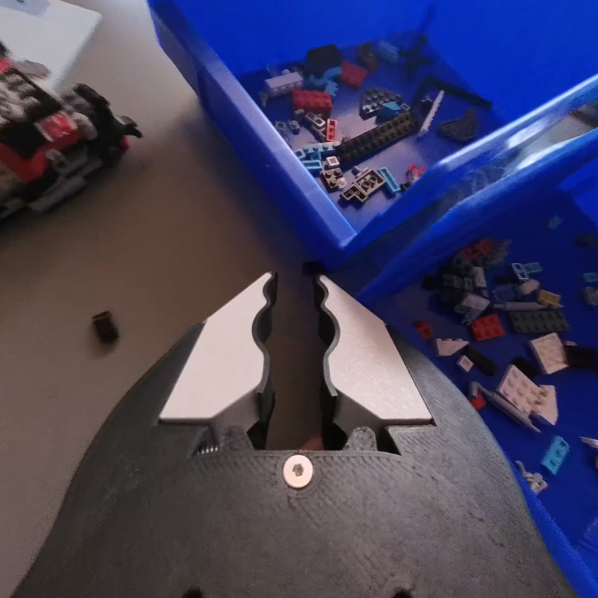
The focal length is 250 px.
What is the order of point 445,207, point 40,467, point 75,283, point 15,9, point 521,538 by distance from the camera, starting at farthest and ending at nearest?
point 15,9
point 75,283
point 40,467
point 445,207
point 521,538

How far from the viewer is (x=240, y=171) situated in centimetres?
18.8

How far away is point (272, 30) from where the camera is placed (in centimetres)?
20.1

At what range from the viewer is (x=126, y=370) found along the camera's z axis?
13.7 centimetres

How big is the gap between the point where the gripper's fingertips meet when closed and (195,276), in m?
0.064

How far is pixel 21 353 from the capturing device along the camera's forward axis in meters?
0.130

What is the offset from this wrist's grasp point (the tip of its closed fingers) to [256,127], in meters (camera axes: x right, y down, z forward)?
(-0.022, -0.078, -0.017)

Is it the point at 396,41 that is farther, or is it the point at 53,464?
the point at 396,41

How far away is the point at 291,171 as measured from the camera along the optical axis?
5.06 inches

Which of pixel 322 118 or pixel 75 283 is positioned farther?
pixel 322 118

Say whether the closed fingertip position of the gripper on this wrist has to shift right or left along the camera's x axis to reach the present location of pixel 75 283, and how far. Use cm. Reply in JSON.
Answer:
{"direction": "left", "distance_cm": 12.7}

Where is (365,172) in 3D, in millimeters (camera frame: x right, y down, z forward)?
(52, -100, 199)

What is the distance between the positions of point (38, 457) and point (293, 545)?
0.149 meters

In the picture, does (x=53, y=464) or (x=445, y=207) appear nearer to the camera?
(x=445, y=207)

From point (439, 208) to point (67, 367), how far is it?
193 millimetres

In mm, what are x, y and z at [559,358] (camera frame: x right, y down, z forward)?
(188, 43, 181)

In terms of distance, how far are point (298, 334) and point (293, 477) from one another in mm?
108

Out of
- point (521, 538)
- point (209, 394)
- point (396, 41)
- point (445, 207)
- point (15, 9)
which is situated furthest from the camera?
point (396, 41)

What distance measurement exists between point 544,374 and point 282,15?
13.25 inches

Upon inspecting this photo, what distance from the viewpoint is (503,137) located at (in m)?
0.093

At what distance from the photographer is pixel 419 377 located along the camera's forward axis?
7.6 cm

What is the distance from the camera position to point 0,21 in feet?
0.613

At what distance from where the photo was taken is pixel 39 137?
0.128 meters

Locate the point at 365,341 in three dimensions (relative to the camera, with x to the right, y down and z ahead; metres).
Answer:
(0.023, 0.015, 0.088)

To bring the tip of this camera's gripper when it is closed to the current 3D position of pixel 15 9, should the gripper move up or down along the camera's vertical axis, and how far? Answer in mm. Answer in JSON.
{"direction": "up", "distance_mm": 207}

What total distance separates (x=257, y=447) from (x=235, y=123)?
186 millimetres

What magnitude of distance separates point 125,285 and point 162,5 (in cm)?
16.9
